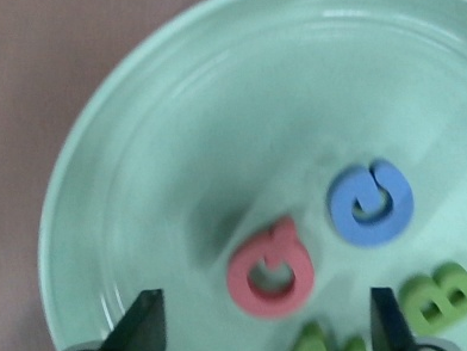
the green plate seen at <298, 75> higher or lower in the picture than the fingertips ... higher
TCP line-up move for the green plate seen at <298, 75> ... 0.4 inches right, 3.2 inches up
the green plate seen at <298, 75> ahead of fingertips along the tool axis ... 0.3 inches
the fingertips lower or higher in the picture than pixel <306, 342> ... higher
